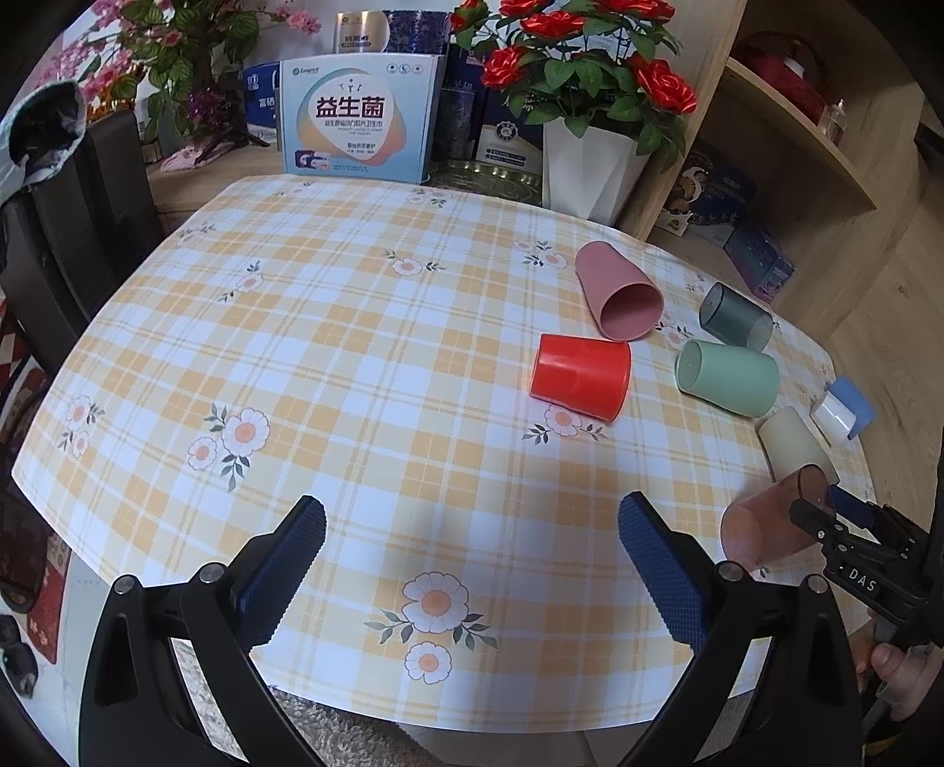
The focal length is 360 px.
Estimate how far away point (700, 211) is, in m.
0.639
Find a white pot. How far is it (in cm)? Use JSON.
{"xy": [591, 174], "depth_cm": 42.2}
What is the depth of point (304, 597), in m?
0.174
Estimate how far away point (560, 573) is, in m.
0.210
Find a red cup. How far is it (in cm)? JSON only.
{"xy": [578, 374], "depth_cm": 24.8}
